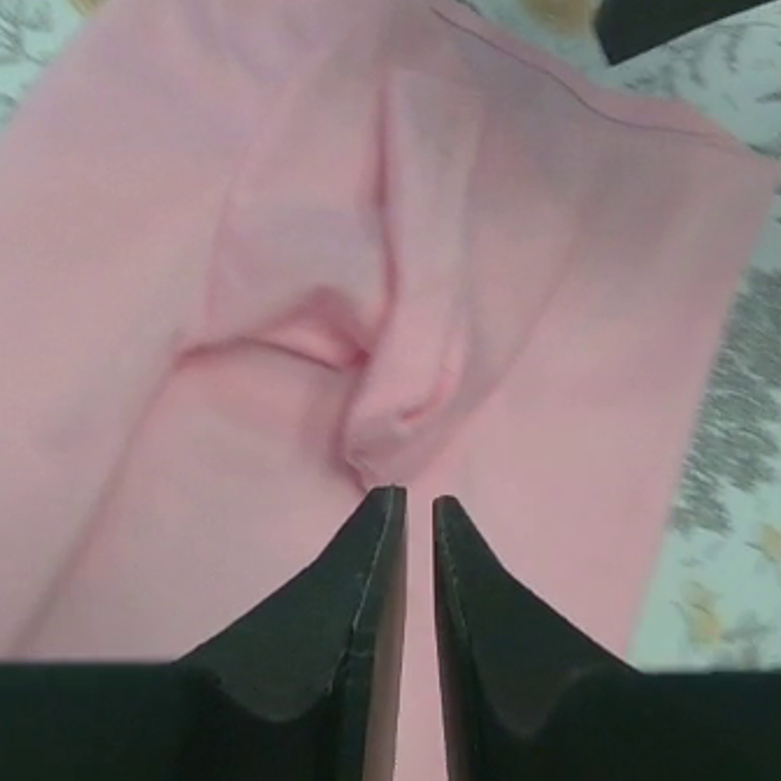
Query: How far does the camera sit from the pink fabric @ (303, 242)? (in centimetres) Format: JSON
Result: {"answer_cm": 29.1}
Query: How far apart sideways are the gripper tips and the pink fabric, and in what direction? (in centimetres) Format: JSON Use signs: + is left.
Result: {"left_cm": 3.7}
